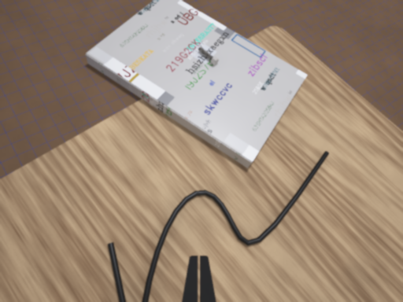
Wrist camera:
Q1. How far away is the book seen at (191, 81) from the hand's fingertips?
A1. About 212 millimetres straight-line.

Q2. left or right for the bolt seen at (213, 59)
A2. Right.

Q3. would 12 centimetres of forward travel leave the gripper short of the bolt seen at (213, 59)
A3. yes

